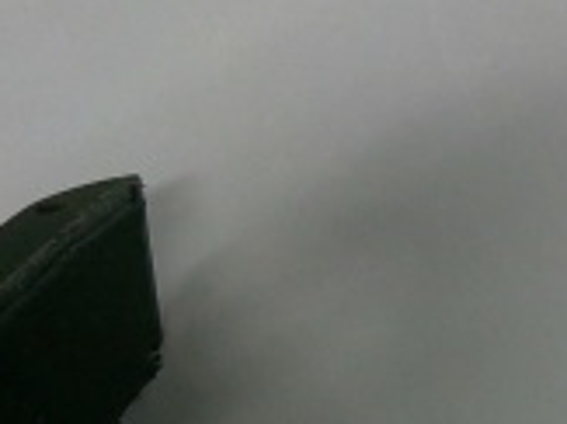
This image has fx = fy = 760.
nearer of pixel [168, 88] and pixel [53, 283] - Pixel [53, 283].
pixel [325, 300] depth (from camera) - 4 inches.
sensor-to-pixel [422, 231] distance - 4 inches.
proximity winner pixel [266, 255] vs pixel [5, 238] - Pixel [5, 238].
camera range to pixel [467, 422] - 4 inches.
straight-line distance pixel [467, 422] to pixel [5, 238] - 2 inches.
